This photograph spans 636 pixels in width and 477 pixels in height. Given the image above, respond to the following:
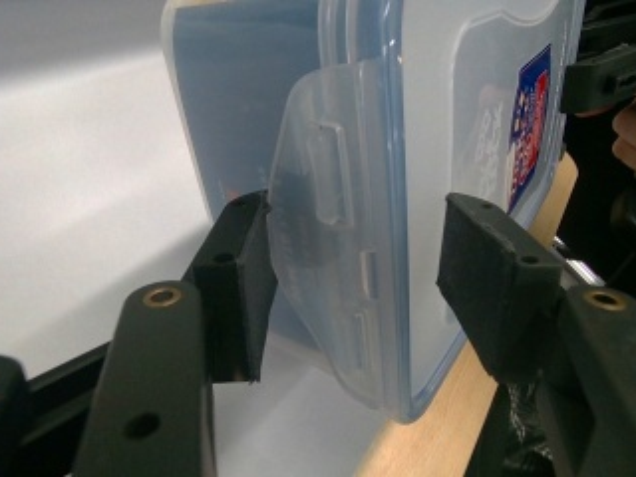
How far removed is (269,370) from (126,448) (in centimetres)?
12.6

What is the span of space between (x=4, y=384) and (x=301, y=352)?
124 mm

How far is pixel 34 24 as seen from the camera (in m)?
0.200

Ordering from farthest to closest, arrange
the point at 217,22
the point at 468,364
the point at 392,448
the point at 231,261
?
the point at 468,364, the point at 392,448, the point at 217,22, the point at 231,261

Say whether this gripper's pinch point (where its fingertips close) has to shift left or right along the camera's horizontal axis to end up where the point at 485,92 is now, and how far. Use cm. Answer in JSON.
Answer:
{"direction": "right", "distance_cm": 4.8}

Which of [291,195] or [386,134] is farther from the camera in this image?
[291,195]

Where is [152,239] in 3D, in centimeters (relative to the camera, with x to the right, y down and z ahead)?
(-6.7, 0.0, 17.5)

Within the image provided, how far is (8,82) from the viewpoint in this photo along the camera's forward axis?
18.0cm

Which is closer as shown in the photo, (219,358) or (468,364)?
(219,358)

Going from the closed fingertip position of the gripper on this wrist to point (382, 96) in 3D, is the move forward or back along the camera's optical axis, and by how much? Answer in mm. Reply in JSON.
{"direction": "back", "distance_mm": 19}

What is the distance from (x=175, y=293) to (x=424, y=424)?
176 millimetres

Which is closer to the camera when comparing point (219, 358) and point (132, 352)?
point (132, 352)

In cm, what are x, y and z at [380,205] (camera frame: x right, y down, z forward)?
(1.5, -0.8, 10.2)

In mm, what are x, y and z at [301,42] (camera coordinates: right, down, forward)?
(-4, -45, 99)

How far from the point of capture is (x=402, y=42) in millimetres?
91

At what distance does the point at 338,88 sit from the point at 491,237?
0.152 feet

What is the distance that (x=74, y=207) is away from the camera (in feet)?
0.546

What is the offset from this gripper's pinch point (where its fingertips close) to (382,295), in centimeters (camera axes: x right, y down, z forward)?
(0.5, 1.3, 0.5)

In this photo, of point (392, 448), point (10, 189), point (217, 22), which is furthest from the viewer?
point (392, 448)

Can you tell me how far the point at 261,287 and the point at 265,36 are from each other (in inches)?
2.36

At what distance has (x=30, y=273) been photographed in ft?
0.485

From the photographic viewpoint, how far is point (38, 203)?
0.161 metres

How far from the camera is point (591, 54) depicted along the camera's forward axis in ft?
0.778

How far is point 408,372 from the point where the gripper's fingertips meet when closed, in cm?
5.0

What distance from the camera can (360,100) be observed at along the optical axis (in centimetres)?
9.5

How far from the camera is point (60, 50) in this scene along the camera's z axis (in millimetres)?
201

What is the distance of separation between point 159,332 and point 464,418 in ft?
0.675
